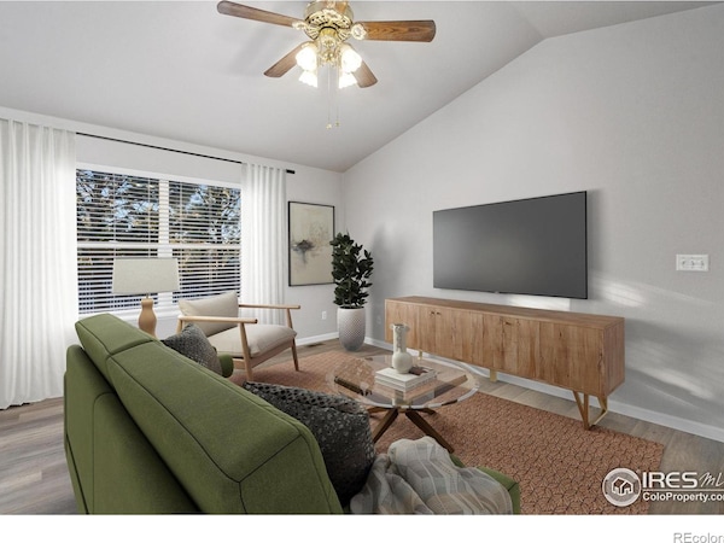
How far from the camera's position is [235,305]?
145 inches

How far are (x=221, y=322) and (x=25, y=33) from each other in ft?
7.47

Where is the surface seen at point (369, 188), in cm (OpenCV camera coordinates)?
(10, -108, 492)

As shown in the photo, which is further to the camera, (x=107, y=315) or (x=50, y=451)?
(x=50, y=451)

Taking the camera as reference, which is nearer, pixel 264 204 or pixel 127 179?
pixel 127 179

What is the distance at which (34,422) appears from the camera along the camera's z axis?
272cm

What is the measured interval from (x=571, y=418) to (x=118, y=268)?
346cm

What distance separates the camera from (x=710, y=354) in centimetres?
244

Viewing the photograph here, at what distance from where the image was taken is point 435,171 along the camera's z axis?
4.11 m

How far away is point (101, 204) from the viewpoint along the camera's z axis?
3552 millimetres

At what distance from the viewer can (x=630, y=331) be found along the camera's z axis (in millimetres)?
2778

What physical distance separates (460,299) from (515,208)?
1084mm

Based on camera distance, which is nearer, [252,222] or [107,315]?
[107,315]

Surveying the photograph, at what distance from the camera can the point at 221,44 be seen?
2686mm

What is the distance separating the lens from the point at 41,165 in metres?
3.09

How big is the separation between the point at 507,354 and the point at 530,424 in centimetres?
55

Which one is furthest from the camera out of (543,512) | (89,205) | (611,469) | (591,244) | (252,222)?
(252,222)

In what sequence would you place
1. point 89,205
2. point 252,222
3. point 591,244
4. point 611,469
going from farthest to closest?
1. point 252,222
2. point 89,205
3. point 591,244
4. point 611,469

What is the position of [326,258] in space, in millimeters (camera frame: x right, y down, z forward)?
(-479, -173, 5128)

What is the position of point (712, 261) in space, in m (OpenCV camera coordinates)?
(2.24, -0.07, 2.40)

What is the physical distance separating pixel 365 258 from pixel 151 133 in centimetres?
268

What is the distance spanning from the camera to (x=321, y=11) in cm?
205

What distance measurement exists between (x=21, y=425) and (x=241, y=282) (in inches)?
86.1
